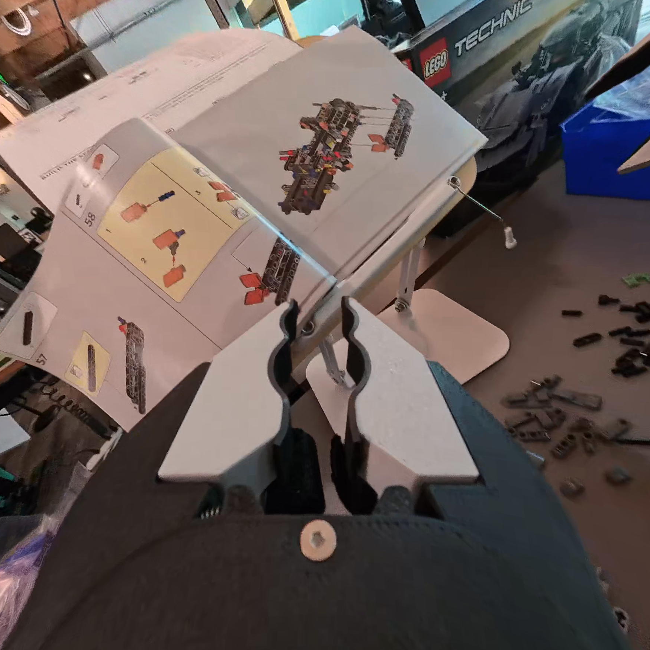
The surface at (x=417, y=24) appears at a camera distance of 21 in.
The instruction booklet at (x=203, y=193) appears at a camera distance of 8 in.
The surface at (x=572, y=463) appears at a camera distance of 9 in.
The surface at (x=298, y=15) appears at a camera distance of 191 in.
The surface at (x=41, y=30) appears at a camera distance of 170 in.
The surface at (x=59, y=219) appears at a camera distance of 9 in.
